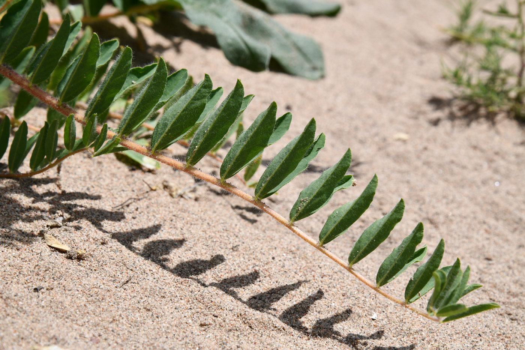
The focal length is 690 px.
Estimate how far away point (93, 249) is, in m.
0.181
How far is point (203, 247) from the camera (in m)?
0.195
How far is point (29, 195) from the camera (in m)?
0.191
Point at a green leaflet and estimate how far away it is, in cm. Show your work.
Position in the image: (215, 125)
Endpoints: (188, 164), (243, 87)
Size in the image = √((243 - 188)² + (164 - 87)²) = 95 px
Real size ≈ 2.4 cm
Depth = focal length · real size / size in the image = 690 · 2.4 / 95 = 17.4 cm
